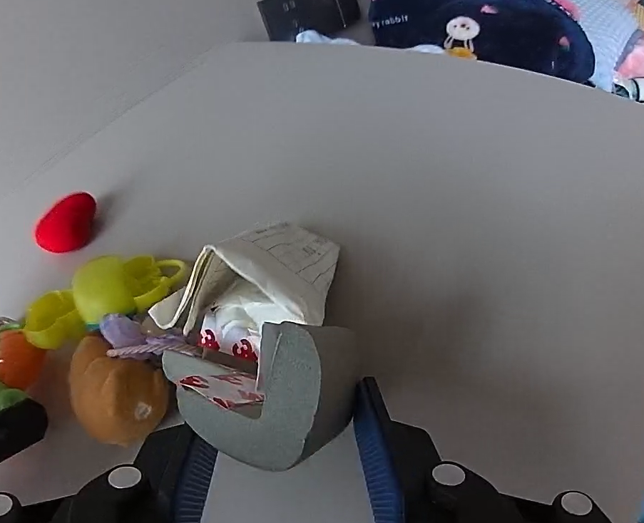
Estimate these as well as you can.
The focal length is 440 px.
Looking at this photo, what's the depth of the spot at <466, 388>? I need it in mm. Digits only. 138
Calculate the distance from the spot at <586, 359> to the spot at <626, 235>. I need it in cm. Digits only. 7.0
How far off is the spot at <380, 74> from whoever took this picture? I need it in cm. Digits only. 31.3
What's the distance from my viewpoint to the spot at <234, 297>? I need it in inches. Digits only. 5.3
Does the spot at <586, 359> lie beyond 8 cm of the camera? yes
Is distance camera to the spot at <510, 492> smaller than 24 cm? yes
